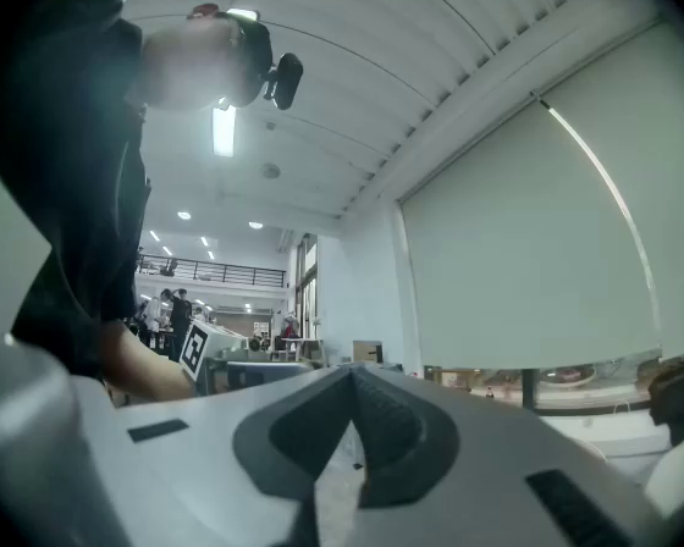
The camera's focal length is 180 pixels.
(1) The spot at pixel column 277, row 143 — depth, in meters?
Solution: The depth is 1.673 meters.
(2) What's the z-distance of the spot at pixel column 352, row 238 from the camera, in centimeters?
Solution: Depth: 267.1 centimeters.
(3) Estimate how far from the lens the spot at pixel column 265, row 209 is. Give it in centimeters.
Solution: Roughly 253.8 centimeters from the viewpoint.
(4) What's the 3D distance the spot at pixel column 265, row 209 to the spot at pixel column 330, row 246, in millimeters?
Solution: roughly 1321 millimeters
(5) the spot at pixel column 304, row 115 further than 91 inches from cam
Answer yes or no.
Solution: no
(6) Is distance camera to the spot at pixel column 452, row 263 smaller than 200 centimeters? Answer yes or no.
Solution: yes
